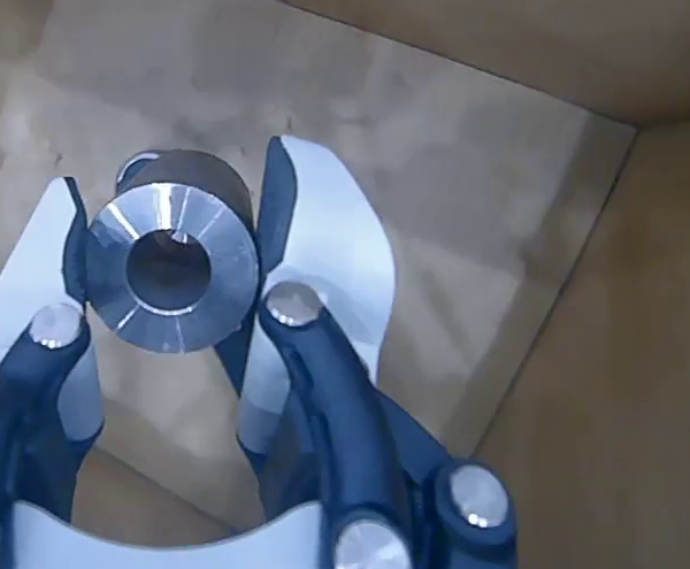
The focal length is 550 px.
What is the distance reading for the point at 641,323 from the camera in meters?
0.19

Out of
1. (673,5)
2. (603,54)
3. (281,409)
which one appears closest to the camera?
(281,409)

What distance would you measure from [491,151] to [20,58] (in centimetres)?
20.5

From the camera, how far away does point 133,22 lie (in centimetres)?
21.3

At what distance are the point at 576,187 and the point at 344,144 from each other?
0.09m

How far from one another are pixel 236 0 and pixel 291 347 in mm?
179

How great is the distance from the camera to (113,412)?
24.9cm

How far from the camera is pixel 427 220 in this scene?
0.763 ft

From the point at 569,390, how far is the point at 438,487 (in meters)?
0.14

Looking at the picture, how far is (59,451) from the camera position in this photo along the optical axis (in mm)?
81

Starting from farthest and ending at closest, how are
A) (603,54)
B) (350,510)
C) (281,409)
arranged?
(603,54) → (281,409) → (350,510)

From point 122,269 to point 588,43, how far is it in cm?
13.9

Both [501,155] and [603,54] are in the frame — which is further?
[501,155]

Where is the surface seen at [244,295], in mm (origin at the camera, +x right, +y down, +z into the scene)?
(-20, 4, 111)

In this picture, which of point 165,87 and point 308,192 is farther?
point 165,87

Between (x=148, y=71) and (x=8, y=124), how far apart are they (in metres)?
0.07

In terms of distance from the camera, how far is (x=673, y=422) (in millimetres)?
161

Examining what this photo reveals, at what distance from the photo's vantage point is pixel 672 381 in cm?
16.7

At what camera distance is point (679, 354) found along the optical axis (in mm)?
168

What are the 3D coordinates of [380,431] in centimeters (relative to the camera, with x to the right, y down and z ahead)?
(0.3, 1.9, 7.9)

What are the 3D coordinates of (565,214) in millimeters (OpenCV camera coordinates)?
(80, -25, 233)

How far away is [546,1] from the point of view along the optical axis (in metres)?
0.14

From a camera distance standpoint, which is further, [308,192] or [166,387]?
[166,387]
